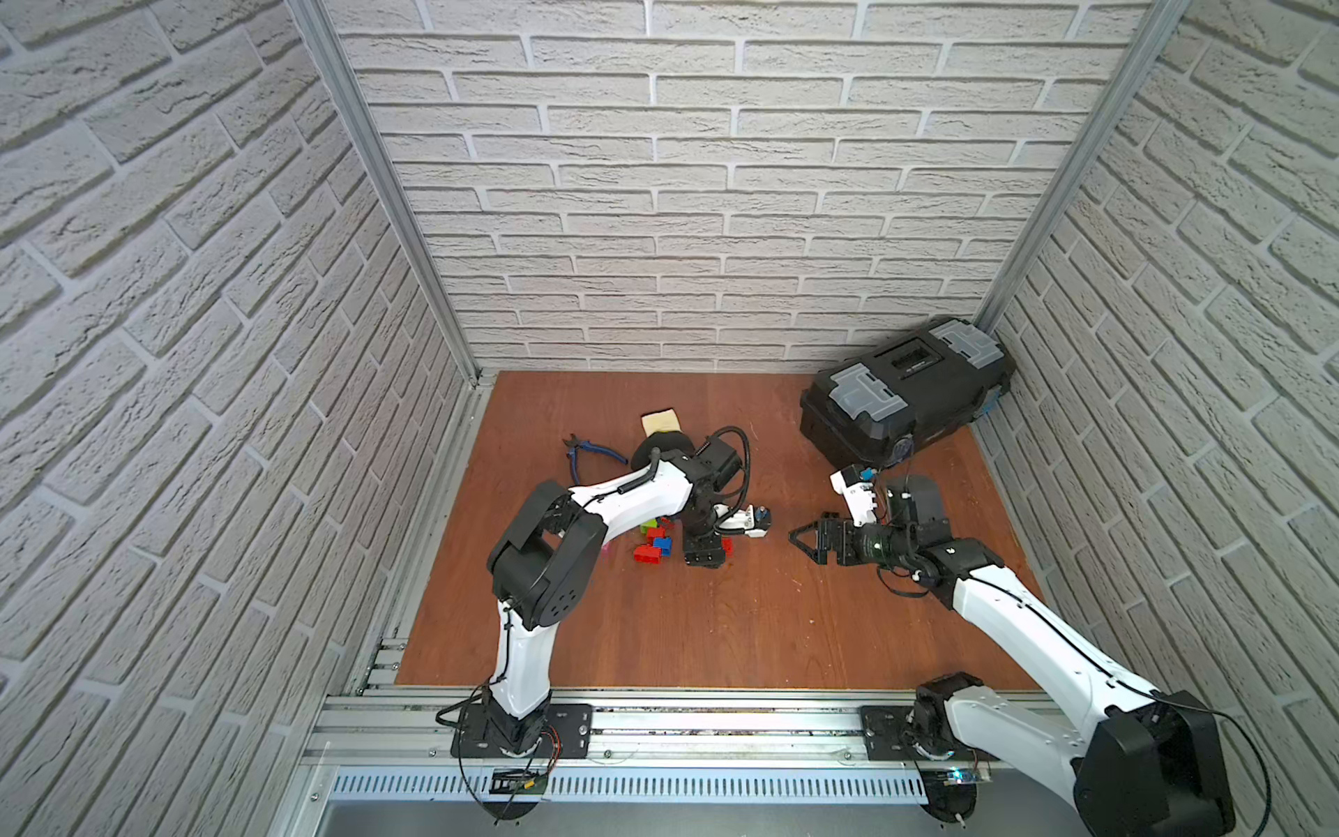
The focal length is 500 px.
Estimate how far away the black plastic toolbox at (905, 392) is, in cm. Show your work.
Endpoints: (882, 345), (928, 438)
Physical size ≈ 21.2 cm
Size in the image = √((928 − 882)² + (438 − 345)²) = 104 px
Distance = focal length × physical size / size in the image = 500 × 21.2 / 104 = 101.9 cm
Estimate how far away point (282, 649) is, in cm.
68.9
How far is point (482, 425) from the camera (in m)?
1.143
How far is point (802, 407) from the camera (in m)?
1.044
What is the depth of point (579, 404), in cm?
118.4
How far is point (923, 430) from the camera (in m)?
0.951
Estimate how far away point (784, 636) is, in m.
0.849
